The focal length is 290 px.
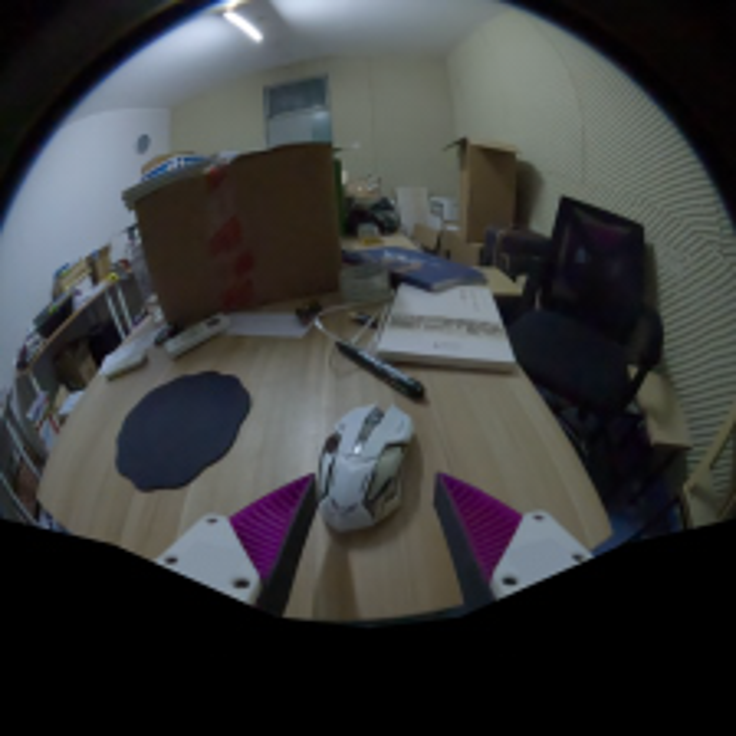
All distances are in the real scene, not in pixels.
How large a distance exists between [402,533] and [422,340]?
246mm

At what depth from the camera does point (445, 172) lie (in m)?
3.009

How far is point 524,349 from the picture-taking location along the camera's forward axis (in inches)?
32.53

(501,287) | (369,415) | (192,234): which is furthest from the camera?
(501,287)

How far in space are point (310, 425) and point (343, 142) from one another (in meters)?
3.839

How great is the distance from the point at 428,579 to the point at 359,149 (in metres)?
3.961

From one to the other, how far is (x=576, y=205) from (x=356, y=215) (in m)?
0.995

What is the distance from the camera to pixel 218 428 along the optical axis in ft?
0.939

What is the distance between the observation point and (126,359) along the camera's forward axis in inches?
16.66

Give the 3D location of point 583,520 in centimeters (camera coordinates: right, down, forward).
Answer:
(18.3, 13.1, 16.2)

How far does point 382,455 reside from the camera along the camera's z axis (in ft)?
0.697

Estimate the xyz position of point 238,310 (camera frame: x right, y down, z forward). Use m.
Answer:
(-0.270, -0.118, 0.547)

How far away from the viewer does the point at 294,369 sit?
36.9 cm

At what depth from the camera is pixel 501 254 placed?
1.506 m

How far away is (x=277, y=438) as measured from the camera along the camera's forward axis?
0.275 m

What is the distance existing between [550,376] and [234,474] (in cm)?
84.0

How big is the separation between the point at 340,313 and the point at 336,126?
368.0cm

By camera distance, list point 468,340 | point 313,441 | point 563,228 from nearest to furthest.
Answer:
point 313,441, point 468,340, point 563,228

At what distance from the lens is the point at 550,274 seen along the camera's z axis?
101.2 cm

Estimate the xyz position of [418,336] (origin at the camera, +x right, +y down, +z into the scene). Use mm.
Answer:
(67, -41, 377)

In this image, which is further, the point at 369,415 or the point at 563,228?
the point at 563,228

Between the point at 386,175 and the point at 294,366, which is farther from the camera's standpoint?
the point at 386,175

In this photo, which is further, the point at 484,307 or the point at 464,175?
the point at 464,175
